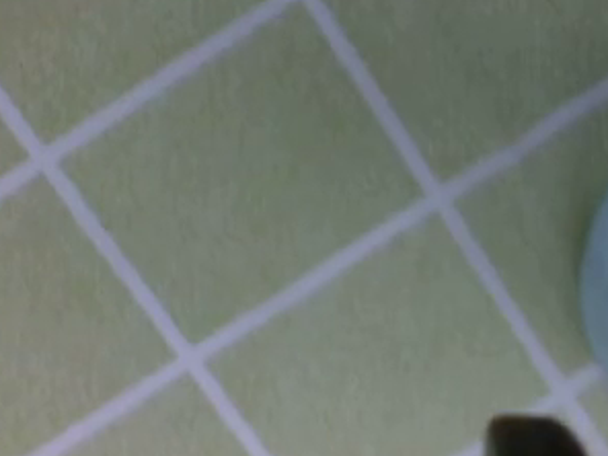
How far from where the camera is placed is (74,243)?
24.5cm

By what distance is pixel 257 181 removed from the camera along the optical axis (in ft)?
0.801

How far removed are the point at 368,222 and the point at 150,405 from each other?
0.057 m

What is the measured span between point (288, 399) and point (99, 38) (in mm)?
81

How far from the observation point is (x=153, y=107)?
0.791ft

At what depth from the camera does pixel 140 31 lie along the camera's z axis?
0.239 meters

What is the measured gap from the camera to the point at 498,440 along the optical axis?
4.30 inches

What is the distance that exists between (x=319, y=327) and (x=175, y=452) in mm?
38

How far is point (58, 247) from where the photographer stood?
0.802ft

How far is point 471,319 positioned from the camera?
25.1 cm

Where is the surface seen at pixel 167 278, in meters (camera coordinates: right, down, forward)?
(-0.027, 0.010, 0.247)

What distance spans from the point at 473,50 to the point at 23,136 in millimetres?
89

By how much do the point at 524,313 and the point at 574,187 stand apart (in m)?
0.027

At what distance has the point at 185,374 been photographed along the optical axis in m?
0.250

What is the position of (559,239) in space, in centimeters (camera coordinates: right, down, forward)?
(5.1, 0.2, 24.9)

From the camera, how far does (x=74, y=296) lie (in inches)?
9.69

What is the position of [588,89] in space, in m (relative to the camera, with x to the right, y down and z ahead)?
(0.056, -0.027, 0.245)

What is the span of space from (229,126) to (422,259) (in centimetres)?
4.7
